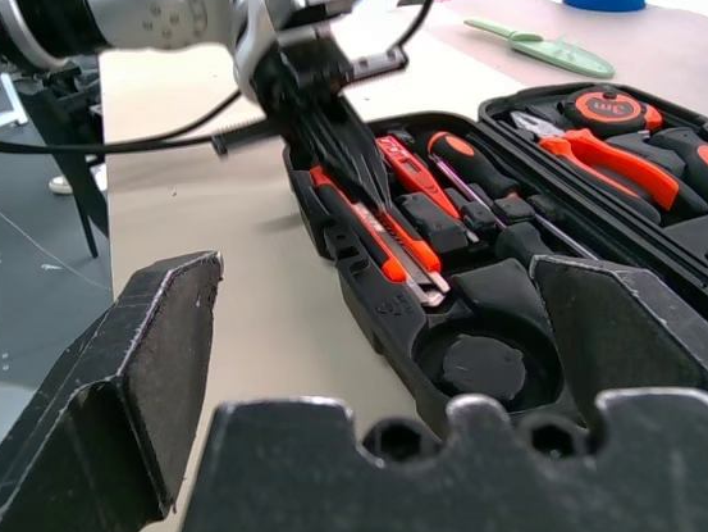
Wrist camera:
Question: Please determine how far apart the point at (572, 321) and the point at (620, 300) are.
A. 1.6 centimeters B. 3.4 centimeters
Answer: A. 1.6 centimeters

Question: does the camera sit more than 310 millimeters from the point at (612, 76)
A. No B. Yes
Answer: B. Yes

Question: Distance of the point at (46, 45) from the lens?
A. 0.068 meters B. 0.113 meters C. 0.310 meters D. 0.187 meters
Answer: C. 0.310 meters

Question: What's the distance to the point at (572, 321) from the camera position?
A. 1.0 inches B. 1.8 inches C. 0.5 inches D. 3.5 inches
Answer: D. 3.5 inches

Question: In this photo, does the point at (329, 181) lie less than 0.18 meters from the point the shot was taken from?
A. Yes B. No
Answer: B. No

